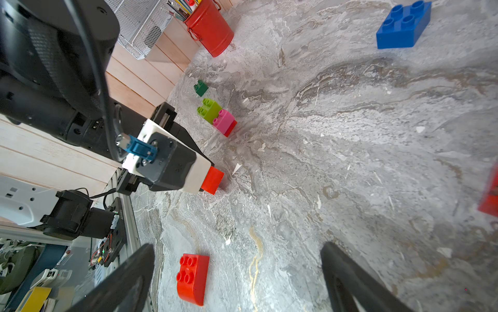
Q1. Suppose you stand behind the camera facing the same way. Which shoulder, left or right, is the blue brick at x=405, y=23 farther from?
A1. left

Q2. If a laser pointer's dot moved from the lime green brick at x=208, y=111 to the blue brick at x=405, y=23 on a screen displaying this picture, would it travel left or right?
A2. right

Q3. Which of the blue brick at x=405, y=23 or the lime green brick at x=208, y=111 could the wrist camera touch with a shorter straight move?
A3. the blue brick

